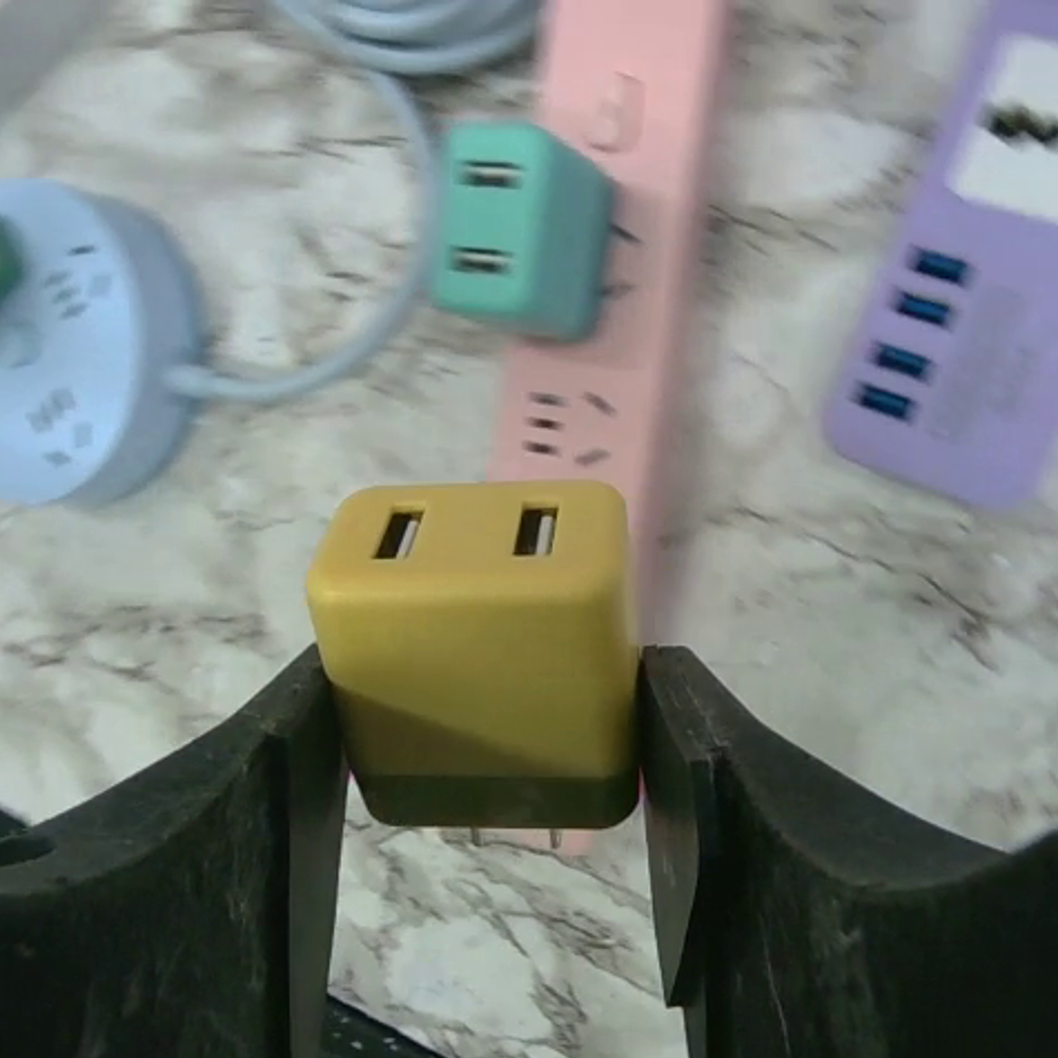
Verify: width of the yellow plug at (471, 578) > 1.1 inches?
Yes
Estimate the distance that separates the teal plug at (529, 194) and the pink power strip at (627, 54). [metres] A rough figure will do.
0.06 metres
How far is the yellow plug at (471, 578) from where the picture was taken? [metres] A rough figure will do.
0.11 metres
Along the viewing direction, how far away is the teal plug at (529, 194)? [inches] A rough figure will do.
8 inches
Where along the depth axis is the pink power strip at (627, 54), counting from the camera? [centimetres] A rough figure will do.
23 centimetres
